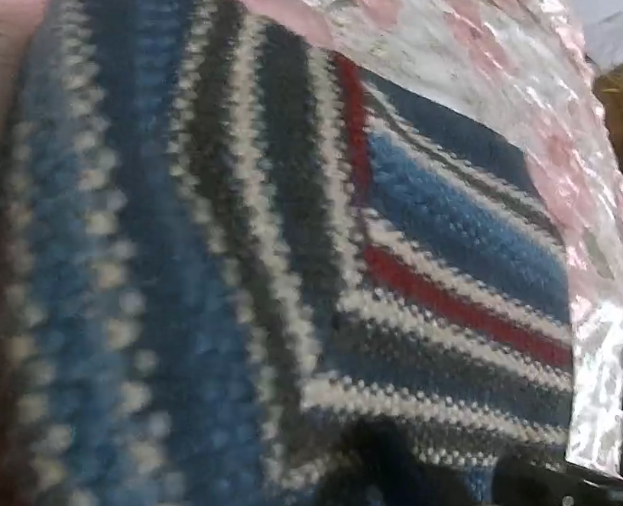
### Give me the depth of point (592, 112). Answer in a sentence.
It's 97.1 cm away.

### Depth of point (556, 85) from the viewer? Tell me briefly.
Close to 73.9 cm.

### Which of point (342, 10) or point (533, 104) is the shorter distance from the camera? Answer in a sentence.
I'd say point (342, 10).

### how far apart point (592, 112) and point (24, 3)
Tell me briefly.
Close to 119.3 cm.

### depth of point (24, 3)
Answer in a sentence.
It's about 12.1 cm away.

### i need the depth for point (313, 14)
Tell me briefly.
24.4 cm from the camera.

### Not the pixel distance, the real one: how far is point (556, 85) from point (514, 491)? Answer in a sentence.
It comes to 79.5 cm.

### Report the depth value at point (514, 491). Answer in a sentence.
Its depth is about 16.2 cm.

